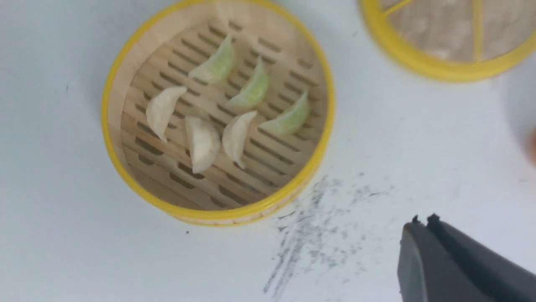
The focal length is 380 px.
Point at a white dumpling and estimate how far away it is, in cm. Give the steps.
Pixel: (161, 107)
Opposite edges: (154, 132), (171, 87)
Size in the image = √((171 - 154)² + (132 - 87)²) = 48 px
Physical size ≈ 4.9 cm
Distance from the camera = focal length · physical size / size in the image = 380 · 4.9 / 48 = 38.8 cm
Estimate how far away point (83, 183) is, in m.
0.42
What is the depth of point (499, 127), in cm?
41.3
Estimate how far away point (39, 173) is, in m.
0.42
